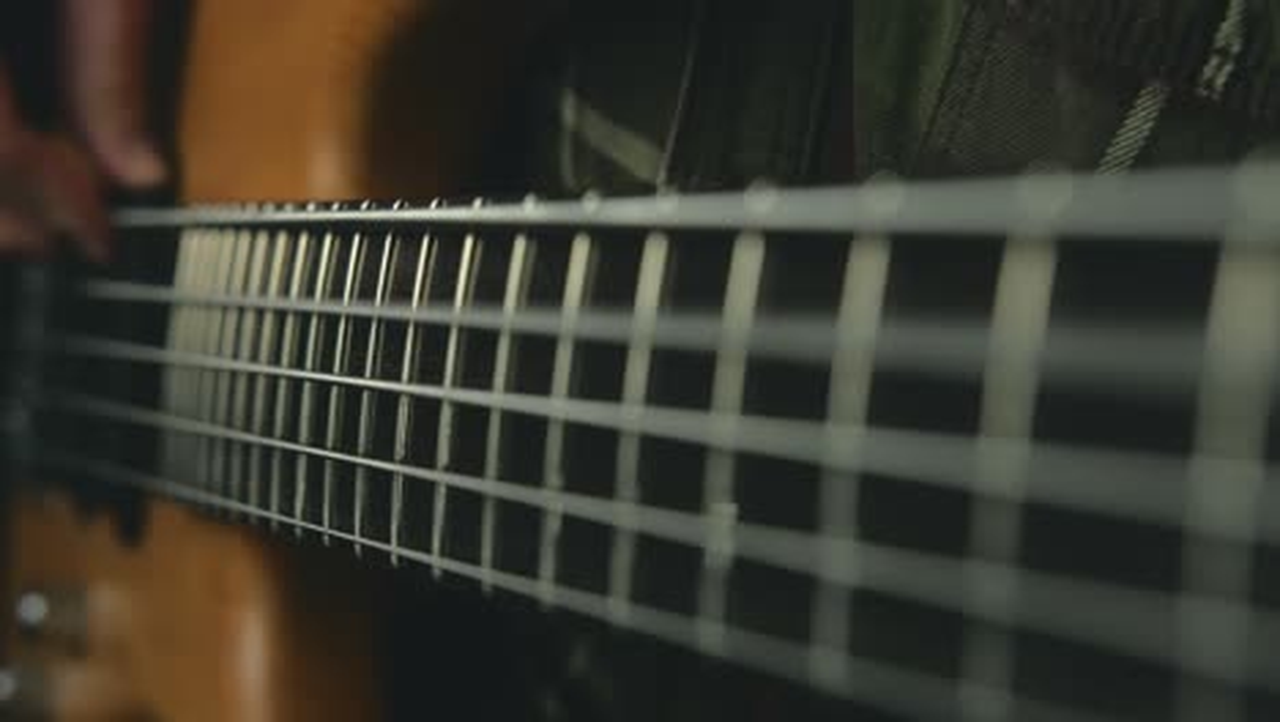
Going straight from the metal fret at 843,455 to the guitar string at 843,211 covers thirty-four millimetres.
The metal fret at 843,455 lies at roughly two hundred ninety-six millimetres from the camera.
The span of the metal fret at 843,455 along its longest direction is sixty-three millimetres.
